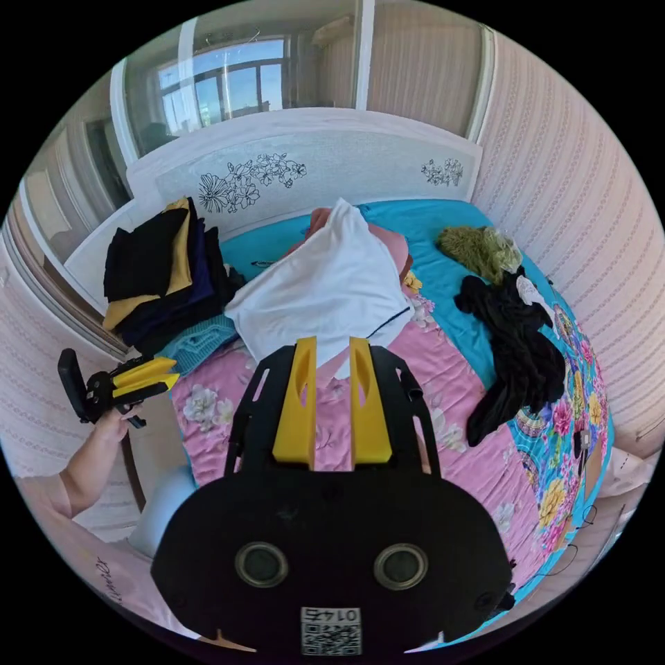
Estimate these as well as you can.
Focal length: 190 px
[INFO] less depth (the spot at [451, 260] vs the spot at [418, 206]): the spot at [451, 260]
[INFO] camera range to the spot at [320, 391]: 40.4 cm
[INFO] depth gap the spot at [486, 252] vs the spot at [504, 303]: 9.1 cm
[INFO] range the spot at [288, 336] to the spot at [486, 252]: 81.9 cm
